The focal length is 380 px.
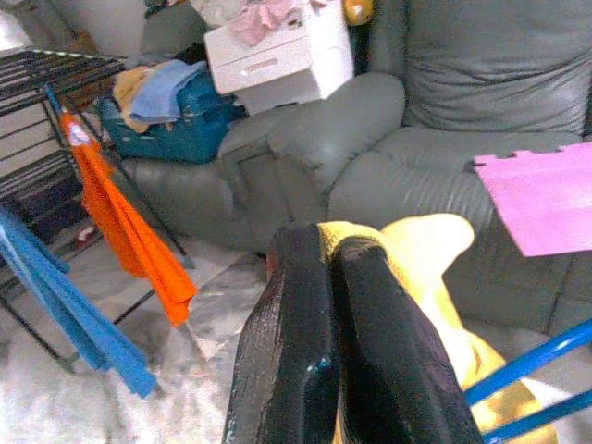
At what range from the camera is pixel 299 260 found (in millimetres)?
74

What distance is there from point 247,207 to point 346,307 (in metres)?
1.126

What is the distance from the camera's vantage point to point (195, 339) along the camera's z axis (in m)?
1.121

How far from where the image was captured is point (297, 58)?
101.1cm

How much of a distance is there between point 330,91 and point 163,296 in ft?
2.440

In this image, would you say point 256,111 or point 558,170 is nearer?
point 558,170

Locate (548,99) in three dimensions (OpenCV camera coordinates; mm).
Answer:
(681, -328, 1004)

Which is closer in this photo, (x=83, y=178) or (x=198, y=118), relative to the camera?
(x=83, y=178)

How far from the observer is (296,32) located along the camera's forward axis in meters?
0.997

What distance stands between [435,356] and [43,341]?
51.61 inches

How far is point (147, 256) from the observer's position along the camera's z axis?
0.878m

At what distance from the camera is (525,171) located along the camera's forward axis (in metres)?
0.830

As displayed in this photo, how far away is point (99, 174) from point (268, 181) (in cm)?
43.7

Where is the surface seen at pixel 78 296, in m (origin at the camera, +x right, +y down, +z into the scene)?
(-0.470, 0.163, 0.796)

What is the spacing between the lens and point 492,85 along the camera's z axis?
1.048 m

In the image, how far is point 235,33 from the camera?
106.3cm

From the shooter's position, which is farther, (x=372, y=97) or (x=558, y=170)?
(x=372, y=97)

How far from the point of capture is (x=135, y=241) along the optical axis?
0.854 m

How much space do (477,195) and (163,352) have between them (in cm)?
95.4

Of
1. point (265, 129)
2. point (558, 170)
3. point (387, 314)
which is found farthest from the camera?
point (265, 129)

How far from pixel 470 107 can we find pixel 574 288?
565 millimetres

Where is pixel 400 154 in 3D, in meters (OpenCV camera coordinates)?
(0.279, -0.178, 1.011)

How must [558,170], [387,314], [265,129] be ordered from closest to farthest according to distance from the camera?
1. [387,314]
2. [558,170]
3. [265,129]
